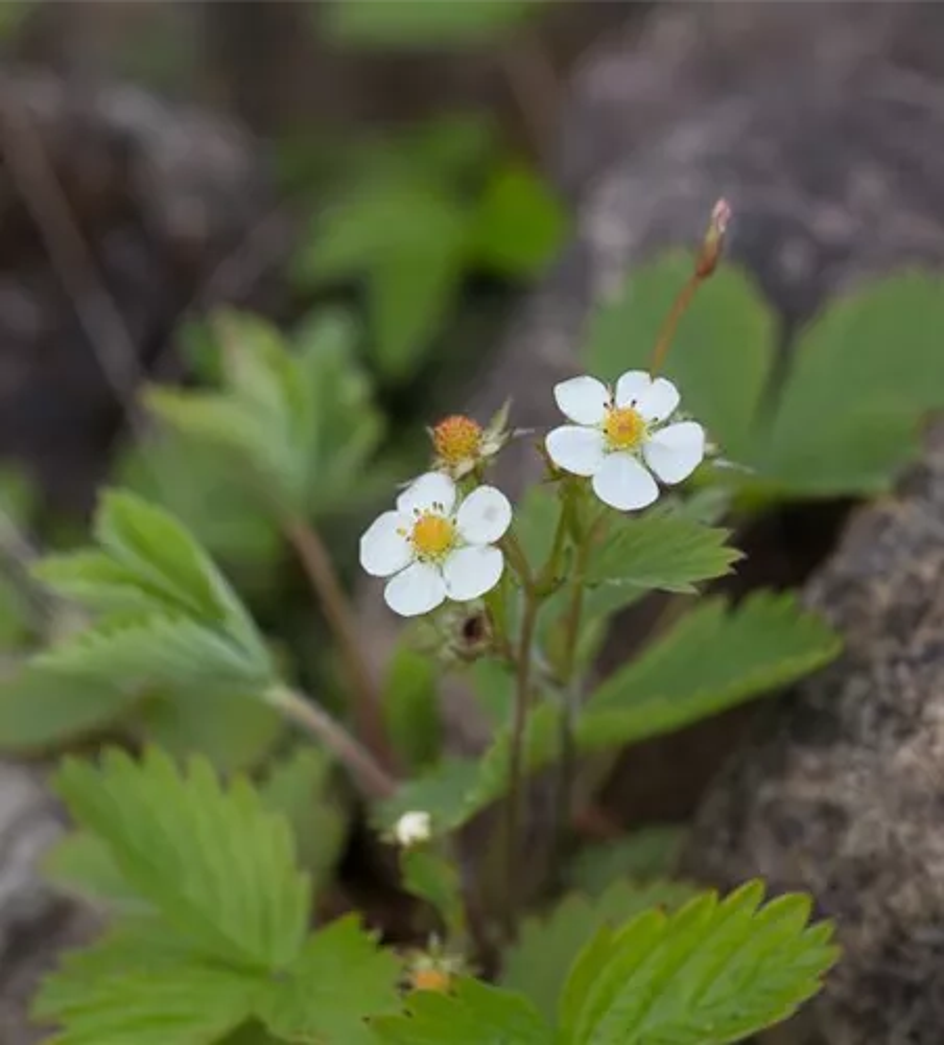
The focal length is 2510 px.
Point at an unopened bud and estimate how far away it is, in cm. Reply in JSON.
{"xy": [713, 241], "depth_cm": 24.7}
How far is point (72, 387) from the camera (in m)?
0.426
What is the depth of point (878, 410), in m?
0.293
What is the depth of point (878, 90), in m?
0.368
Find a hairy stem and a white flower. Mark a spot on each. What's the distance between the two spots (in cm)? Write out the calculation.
Hairy stem: at (341, 636), depth ≈ 32.0 cm
White flower: at (625, 437), depth ≈ 23.0 cm
Offset in the image plane ≈ 3.8 cm
Depth offset = 32.0 - 23.0 = 9.0 cm
Straight-line distance = √(offset in the image plane² + depth offset²) = √(3.8² + 9.0²) = 9.8 cm
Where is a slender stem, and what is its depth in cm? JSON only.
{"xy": [518, 755], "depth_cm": 25.7}
